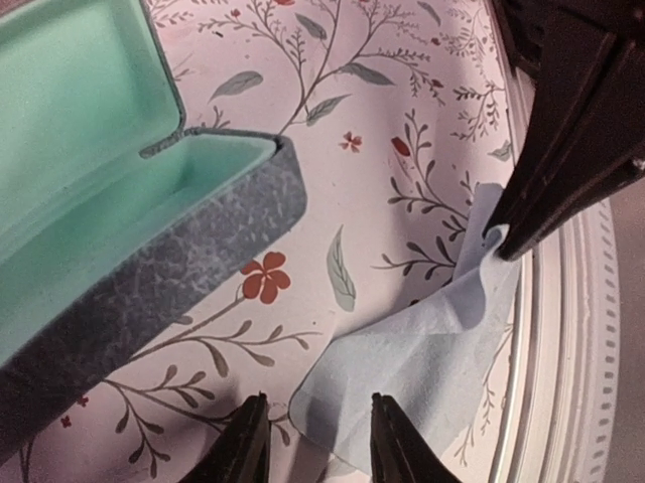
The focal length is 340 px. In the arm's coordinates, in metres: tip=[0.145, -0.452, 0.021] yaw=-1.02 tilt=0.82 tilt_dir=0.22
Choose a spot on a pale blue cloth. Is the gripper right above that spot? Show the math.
Pale blue cloth: at (426, 356)
Spot straight below the gripper: (306, 402)
Error right in the picture ≈ 0.044 m
Error up in the picture ≈ 0.015 m
Picture right, in the arm's axes = (cos(yaw), sin(yaw)) = (cos(-1.02), sin(-1.02)) = (0.523, -0.852)
Picture up, in the arm's axes = (-sin(yaw), cos(yaw)) = (0.852, 0.523)
Move = error right × picture right + error up × picture up = 0.044 × (0.523, -0.852) + 0.015 × (0.852, 0.523) = (0.036, -0.030) m
Goal = tip + move = (0.145, -0.452) + (0.036, -0.030) = (0.181, -0.482) m
Length of the move = √(0.036² + (-0.030)²) = 0.047 m
Lined up (within 0.02 m)? 0.047 ≥ 0.02, so no
